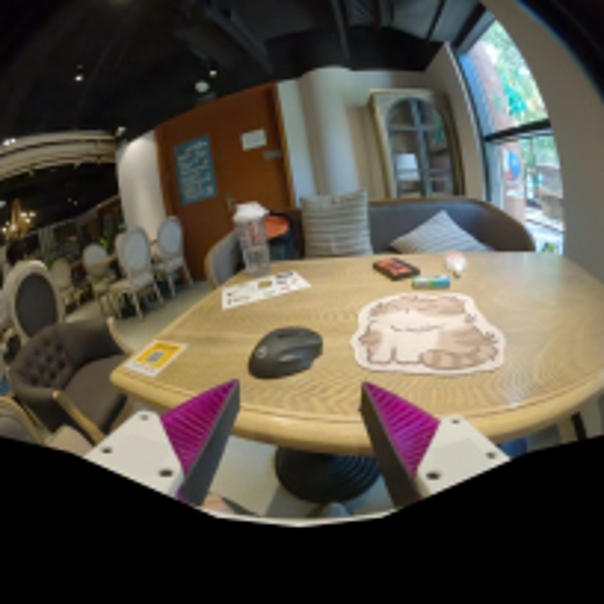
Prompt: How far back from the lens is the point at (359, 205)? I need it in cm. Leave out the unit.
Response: 151.8

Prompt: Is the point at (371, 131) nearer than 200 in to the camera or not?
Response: Yes

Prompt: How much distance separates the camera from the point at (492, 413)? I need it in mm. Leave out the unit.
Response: 200

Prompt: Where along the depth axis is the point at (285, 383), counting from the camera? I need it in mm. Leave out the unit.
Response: 328

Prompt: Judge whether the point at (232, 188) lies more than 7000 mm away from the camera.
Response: No

